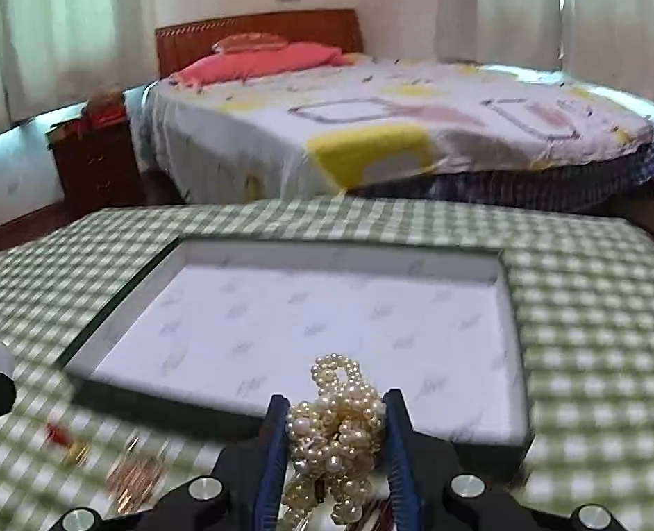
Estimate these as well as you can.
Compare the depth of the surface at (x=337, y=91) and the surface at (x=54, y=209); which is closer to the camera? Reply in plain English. The nearer to the camera, of the surface at (x=337, y=91) and the surface at (x=54, y=209), is the surface at (x=337, y=91).
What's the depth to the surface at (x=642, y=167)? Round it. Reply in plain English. The depth of the surface at (x=642, y=167) is 1.08 meters.
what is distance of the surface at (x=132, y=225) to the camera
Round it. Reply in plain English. Relative to the camera, the surface at (x=132, y=225) sits at a depth of 0.57 meters.
